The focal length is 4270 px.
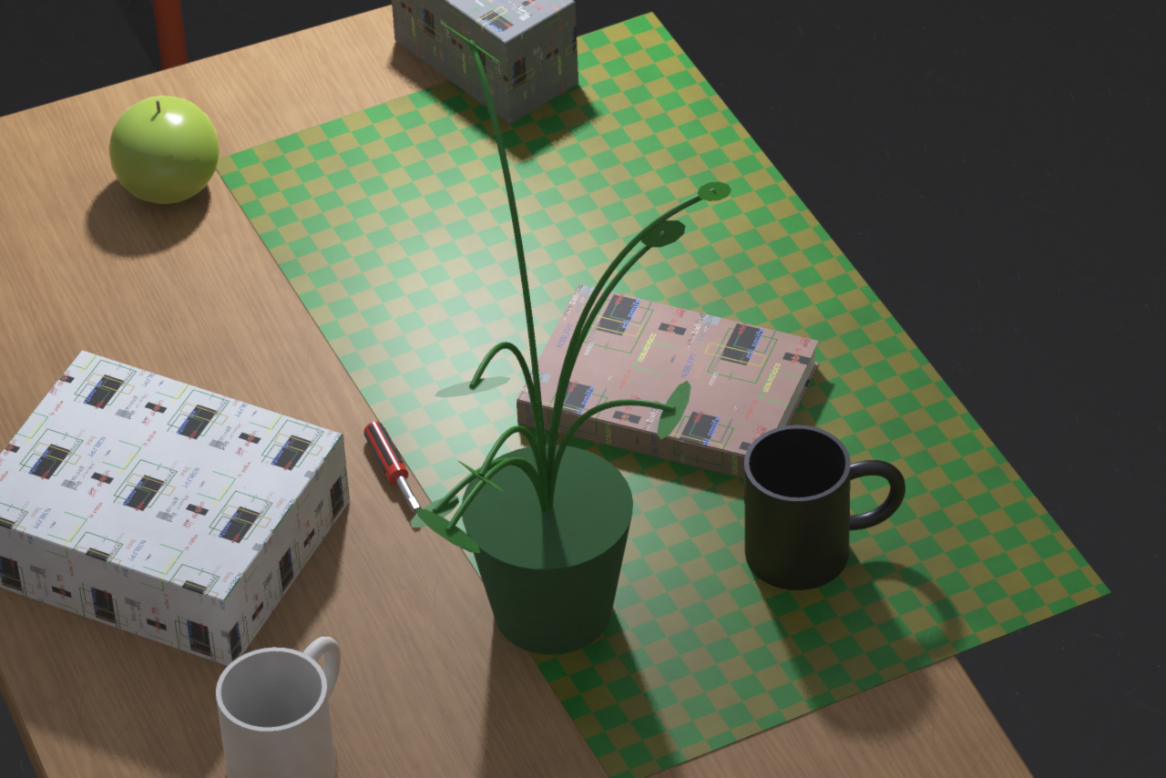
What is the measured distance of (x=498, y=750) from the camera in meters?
2.627

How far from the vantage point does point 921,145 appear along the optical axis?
4357mm

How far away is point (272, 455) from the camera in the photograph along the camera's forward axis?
272.5 centimetres

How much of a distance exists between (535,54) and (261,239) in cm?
23.7

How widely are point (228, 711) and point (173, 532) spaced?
0.552ft

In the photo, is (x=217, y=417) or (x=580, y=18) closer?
(x=217, y=417)

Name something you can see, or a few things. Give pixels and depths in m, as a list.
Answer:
- book (659, 356): 2.836 m
- screwdriver (390, 461): 2.786 m

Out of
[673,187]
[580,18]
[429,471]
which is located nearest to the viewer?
[429,471]

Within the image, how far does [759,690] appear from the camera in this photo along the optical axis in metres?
2.653

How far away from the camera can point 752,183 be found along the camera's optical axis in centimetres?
298.7

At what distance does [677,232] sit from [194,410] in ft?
1.196

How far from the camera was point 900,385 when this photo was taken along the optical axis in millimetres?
2839

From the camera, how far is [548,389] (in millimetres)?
2818

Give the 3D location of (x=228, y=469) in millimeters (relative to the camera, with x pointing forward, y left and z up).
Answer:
(2717, 226, -51)

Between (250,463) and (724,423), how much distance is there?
31.3 cm

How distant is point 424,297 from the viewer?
2915 mm

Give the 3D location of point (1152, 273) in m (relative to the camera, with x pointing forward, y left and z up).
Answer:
(4.211, -0.562, 0.114)

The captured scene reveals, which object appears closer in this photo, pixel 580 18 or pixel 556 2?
pixel 556 2
